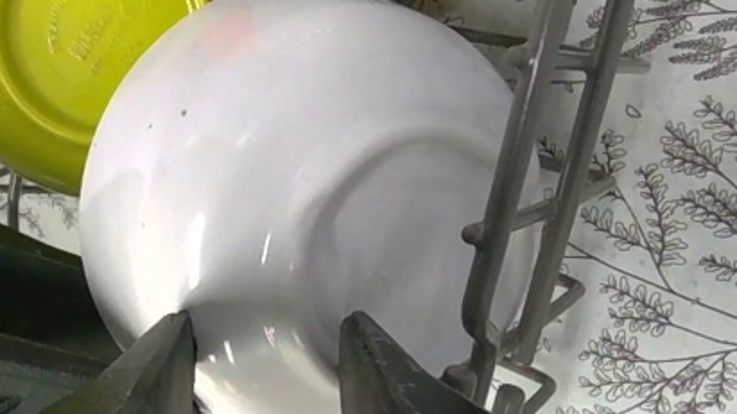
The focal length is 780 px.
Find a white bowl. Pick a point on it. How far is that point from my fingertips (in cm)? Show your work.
Where the fingertips would meet: at (265, 326), depth ≈ 14.9 cm
White bowl: at (291, 158), depth ≈ 15.4 cm
Forward = object depth - fingertip depth = 15.4 - 14.9 = 0.5 cm
Right of the fingertips ≈ 0.5 cm
Down from the fingertips ≈ -3.3 cm
Straight-line distance = √(forward² + right² + down²) = √(0.5² + 0.5² + (-3.3)²) = 3.4 cm
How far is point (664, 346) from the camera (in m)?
0.201
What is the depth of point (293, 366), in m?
0.160
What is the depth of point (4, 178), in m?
0.374
